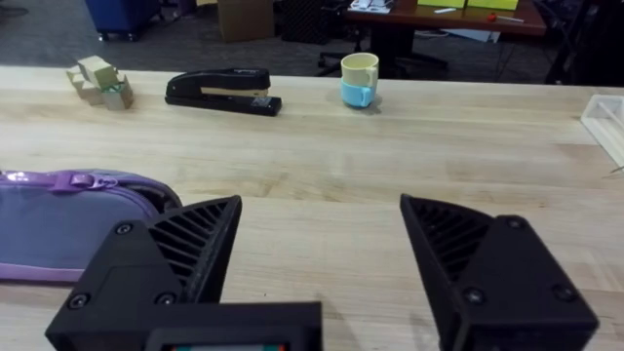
deeper object, the spot at 176,152 vs the spot at 374,326:
The spot at 176,152.
the spot at 133,22 distance from viewpoint:
316 cm.
distance the spot at 374,326 to the spot at 331,308:
4 cm.
farther item, the spot at 58,175 vs the spot at 341,182:
The spot at 341,182.
measured depth of the spot at 240,118:
54 cm.
the spot at 331,308 camera range:
30 cm.
